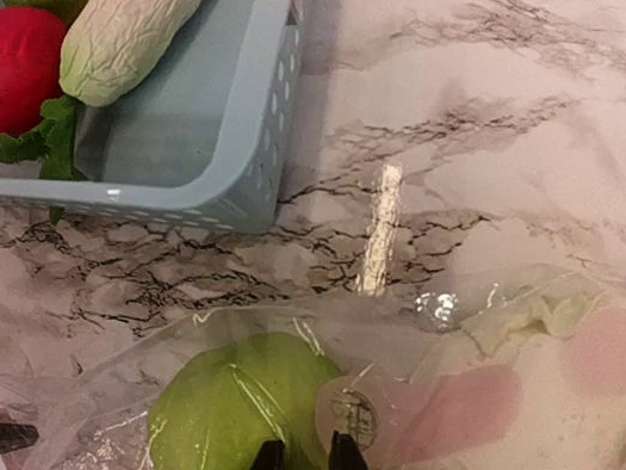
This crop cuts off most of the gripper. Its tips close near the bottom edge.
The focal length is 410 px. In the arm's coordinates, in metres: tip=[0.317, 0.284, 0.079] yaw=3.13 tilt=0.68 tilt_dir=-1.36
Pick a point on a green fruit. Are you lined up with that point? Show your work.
Green fruit: at (247, 394)
Going straight down, the gripper lands at: (307, 450)
Error right in the image ≈ -0.016 m
Error up in the image ≈ 0.015 m
Image right, in the arm's axes = (cos(yaw), sin(yaw)) = (cos(3.13), sin(3.13)) = (-1.000, 0.012)
Image up, in the arm's axes = (-sin(yaw), cos(yaw)) = (-0.012, -1.000)
Move = error right · image right + error up · image up = -0.016 · (-1.000, 0.012) + 0.015 · (-0.012, -1.000) = (0.016, -0.015) m
New position = tip + move = (0.317, 0.284) + (0.016, -0.015) = (0.333, 0.269) m
Distance to move = √(0.016² + (-0.015)²) = 0.022 m
Lined up (within 0.02 m)? 0.022 ≥ 0.02, so no
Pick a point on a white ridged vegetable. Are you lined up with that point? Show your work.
White ridged vegetable: at (132, 17)
Going straight down, the gripper lands at: (307, 450)
Error right in the image ≈ -0.084 m
Error up in the image ≈ 0.169 m
Image right, in the arm's axes = (cos(yaw), sin(yaw)) = (cos(3.13), sin(3.13)) = (-1.000, 0.012)
Image up, in the arm's axes = (-sin(yaw), cos(yaw)) = (-0.012, -1.000)
Move = error right · image right + error up · image up = -0.084 · (-1.000, 0.012) + 0.169 · (-0.012, -1.000) = (0.082, -0.170) m
New position = tip + move = (0.317, 0.284) + (0.082, -0.170) = (0.399, 0.114) m
Distance to move = √(0.082² + (-0.170)²) = 0.189 m
Lined up (within 0.02 m)? 0.189 ≥ 0.02, so no
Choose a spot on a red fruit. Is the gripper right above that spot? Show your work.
Red fruit: at (2, 65)
Going straight down, the gripper lands at: (307, 450)
Error right in the image ≈ -0.149 m
Error up in the image ≈ 0.148 m
Image right, in the arm's axes = (cos(yaw), sin(yaw)) = (cos(3.13), sin(3.13)) = (-1.000, 0.012)
Image up, in the arm's axes = (-sin(yaw), cos(yaw)) = (-0.012, -1.000)
Move = error right · image right + error up · image up = -0.149 · (-1.000, 0.012) + 0.148 · (-0.012, -1.000) = (0.147, -0.150) m
New position = tip + move = (0.317, 0.284) + (0.147, -0.150) = (0.464, 0.134) m
Distance to move = √(0.147² + (-0.150)²) = 0.210 m
Lined up (within 0.02 m)? 0.210 ≥ 0.02, so no
